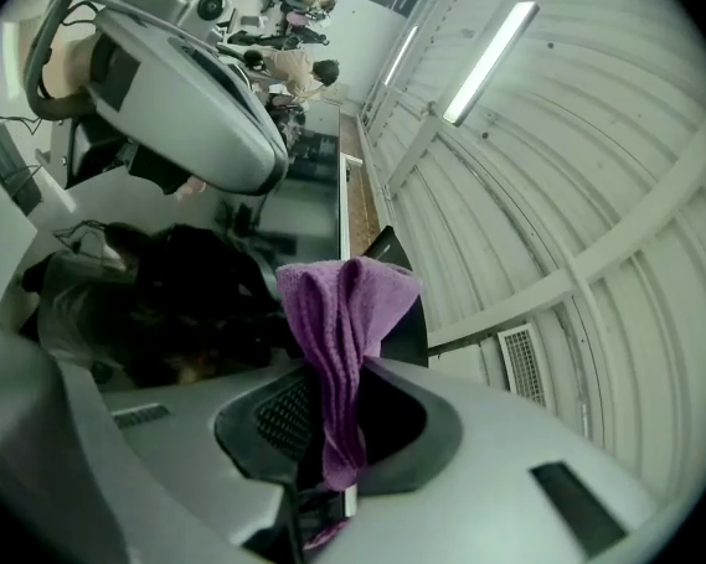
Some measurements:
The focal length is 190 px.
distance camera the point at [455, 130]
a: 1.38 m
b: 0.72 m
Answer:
a
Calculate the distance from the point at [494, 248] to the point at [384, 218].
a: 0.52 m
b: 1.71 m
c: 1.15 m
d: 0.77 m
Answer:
c
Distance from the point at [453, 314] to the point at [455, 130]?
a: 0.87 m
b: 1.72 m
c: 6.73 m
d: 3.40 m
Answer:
b
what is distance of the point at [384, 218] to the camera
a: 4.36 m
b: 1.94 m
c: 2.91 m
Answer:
b
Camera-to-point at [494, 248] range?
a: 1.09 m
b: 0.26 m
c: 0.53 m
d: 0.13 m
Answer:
a
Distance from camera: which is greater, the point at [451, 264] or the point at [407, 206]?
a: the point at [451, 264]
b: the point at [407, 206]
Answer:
b
